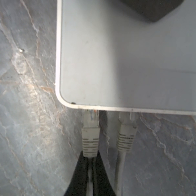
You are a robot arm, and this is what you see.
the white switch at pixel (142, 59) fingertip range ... 8.3cm
